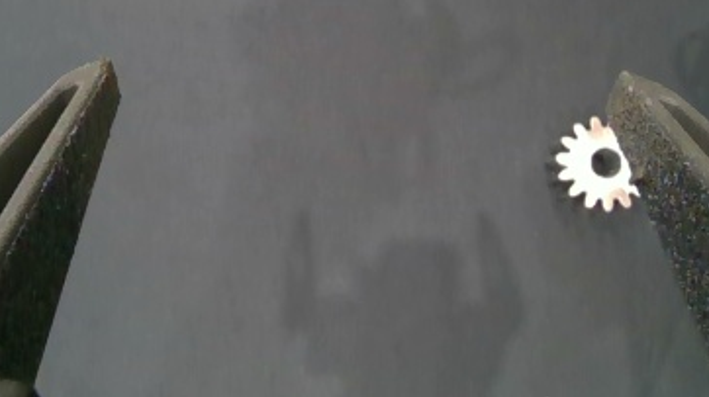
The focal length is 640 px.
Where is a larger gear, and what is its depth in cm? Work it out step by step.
Position in the image: (596, 175)
Edge pixels: (574, 129), (610, 209)
Size in the image = √((610 − 574)² + (209 − 129)²) = 88 px
Actual size ≈ 4.7 cm
Depth = focal length × actual size ÷ size in the image = 640 × 4.7 ÷ 88 = 34.2 cm
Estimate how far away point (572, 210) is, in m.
0.363
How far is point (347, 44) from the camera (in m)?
0.400
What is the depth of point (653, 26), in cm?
37.5
